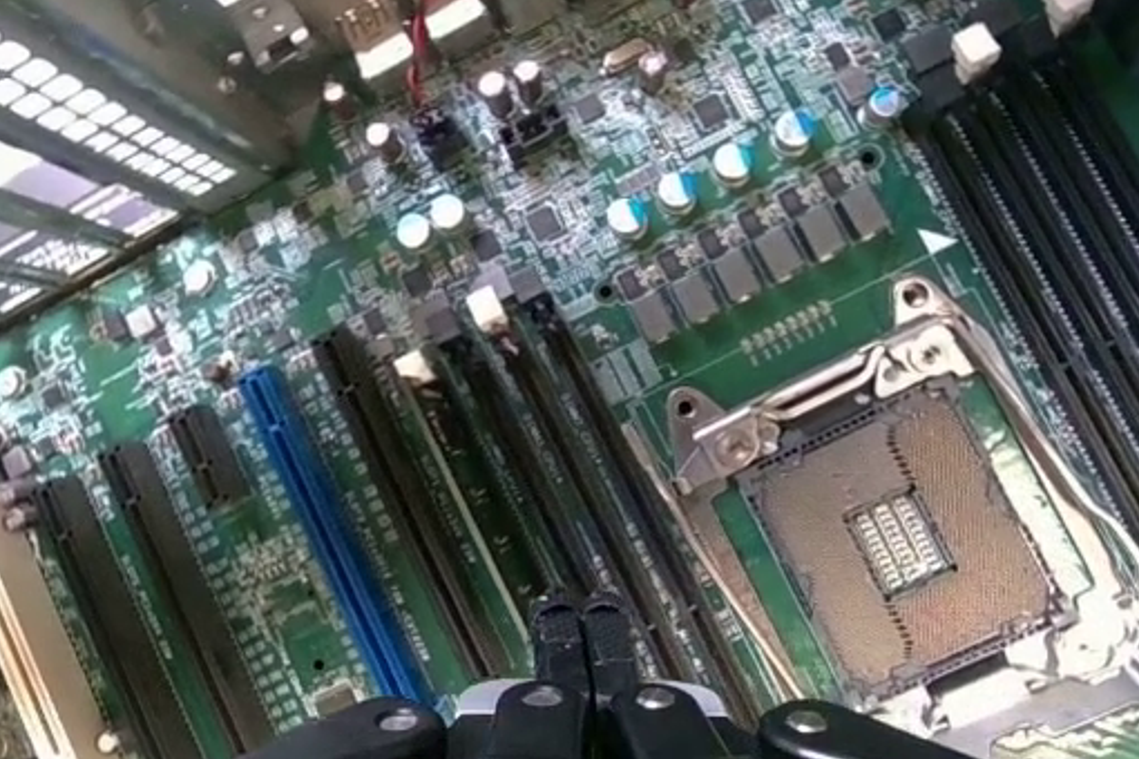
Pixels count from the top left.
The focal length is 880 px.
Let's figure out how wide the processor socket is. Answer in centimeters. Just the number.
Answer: 4.8
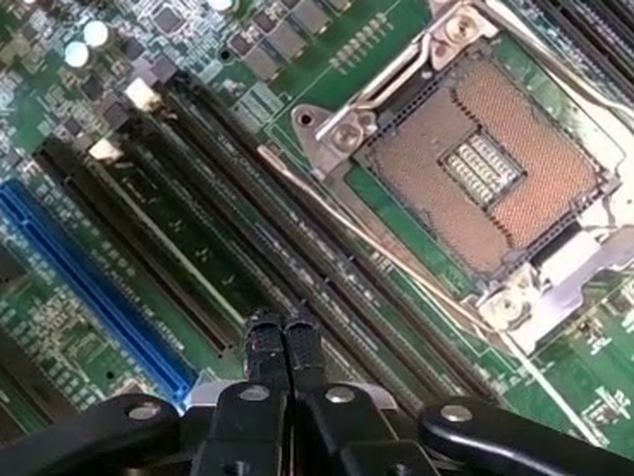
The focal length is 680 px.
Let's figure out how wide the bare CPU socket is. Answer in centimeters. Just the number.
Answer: 5.8
